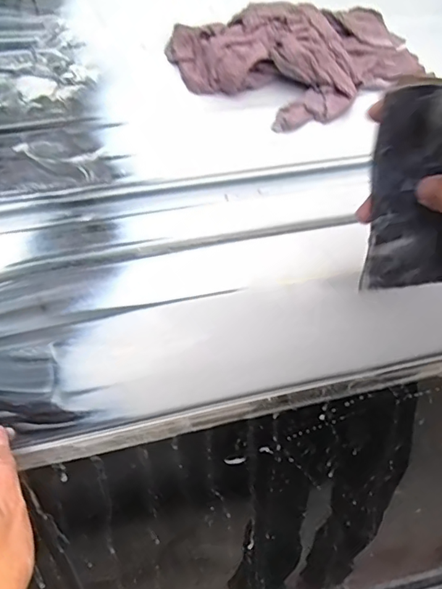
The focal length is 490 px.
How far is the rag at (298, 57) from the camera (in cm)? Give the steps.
Opposite edges: (191, 91), (393, 33)
True size ≈ 20.3 cm
Apparent size = √((393 − 191)² + (91 − 33)²) = 210 px
Distance from the camera = focal length × true size ÷ apparent size = 490 × 20.3 ÷ 210 = 47.4 cm
